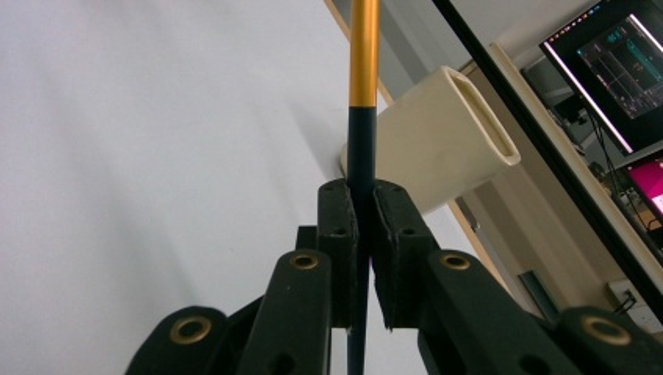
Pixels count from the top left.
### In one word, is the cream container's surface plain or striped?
Plain

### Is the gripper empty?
No, it's holding something.

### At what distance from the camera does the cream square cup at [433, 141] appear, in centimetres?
22.3 cm

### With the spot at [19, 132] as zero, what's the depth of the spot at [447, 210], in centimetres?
27.0 cm

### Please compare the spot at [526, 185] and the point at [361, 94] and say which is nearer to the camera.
the point at [361, 94]

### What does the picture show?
A black robotic gripper holds a thin gold and dark blue stick over a white surface, with a cream container and monitors beyond.

